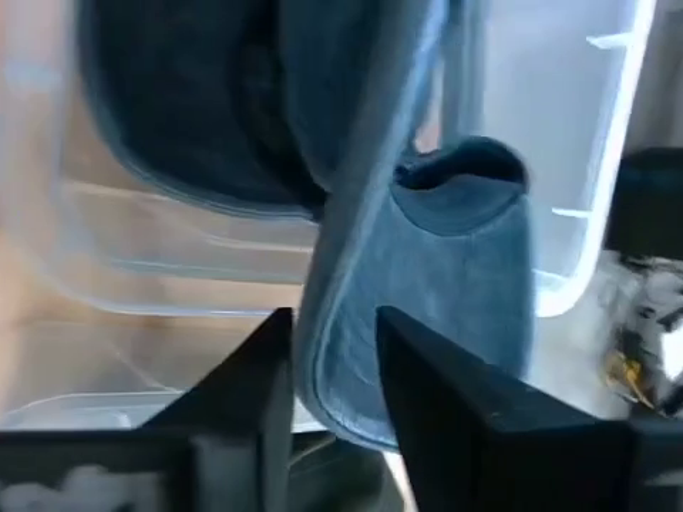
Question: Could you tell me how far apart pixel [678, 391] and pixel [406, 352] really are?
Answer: Straight line: 3424 mm.

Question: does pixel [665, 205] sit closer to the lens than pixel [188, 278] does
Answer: no

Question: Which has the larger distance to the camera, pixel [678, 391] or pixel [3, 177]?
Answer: It would be pixel [678, 391].

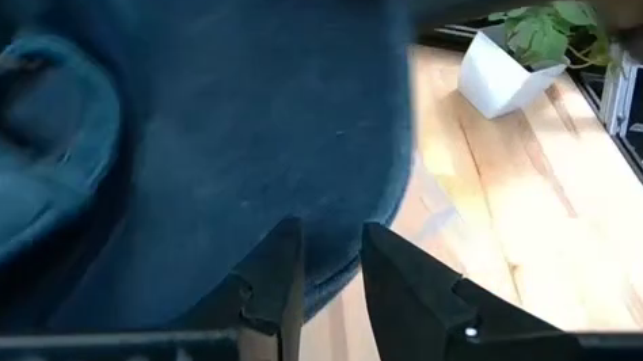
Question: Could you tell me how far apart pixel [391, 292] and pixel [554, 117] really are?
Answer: Straight line: 467 mm.

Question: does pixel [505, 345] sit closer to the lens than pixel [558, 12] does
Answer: yes

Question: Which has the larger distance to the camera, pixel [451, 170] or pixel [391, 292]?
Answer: It would be pixel [451, 170].

